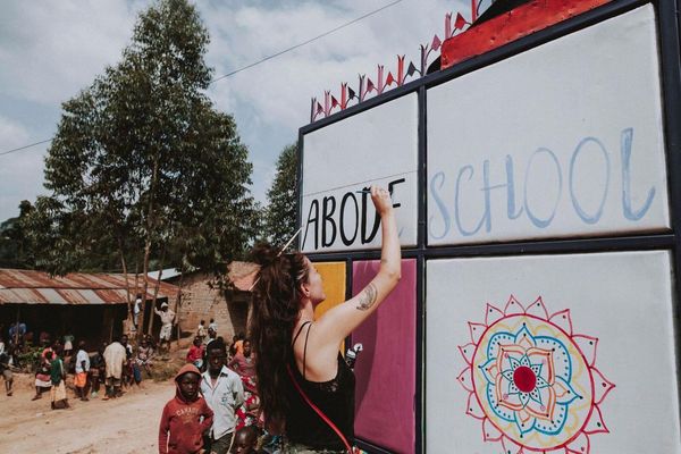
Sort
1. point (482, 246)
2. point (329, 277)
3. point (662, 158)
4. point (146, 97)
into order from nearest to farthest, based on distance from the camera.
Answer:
point (662, 158)
point (482, 246)
point (329, 277)
point (146, 97)

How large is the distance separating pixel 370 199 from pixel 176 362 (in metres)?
14.7

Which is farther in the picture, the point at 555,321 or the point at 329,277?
the point at 329,277

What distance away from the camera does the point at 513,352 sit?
1812 millimetres

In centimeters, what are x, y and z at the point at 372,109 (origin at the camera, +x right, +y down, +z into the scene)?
(19, -69, 265)

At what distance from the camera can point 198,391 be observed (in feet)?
14.0

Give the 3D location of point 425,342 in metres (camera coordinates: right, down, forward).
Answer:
(0.41, 0.56, 2.18)

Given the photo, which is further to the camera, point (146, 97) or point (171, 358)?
point (171, 358)

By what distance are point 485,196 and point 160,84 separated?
1356 centimetres

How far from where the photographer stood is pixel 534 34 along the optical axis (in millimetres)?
1869

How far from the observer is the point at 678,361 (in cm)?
139

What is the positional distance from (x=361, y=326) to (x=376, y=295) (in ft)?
2.77

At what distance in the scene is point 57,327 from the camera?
17.5m

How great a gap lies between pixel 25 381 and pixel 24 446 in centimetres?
536

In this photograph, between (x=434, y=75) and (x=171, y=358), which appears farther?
(x=171, y=358)

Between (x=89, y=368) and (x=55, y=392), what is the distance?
0.97 m

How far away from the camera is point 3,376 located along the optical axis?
447 inches

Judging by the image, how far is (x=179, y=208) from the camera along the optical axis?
1425cm

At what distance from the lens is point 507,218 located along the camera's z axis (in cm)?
189

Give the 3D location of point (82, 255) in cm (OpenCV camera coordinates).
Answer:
(-770, 86, 1345)

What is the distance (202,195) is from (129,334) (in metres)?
5.47

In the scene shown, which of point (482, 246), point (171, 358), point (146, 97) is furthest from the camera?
point (171, 358)

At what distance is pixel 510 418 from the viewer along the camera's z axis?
1805mm
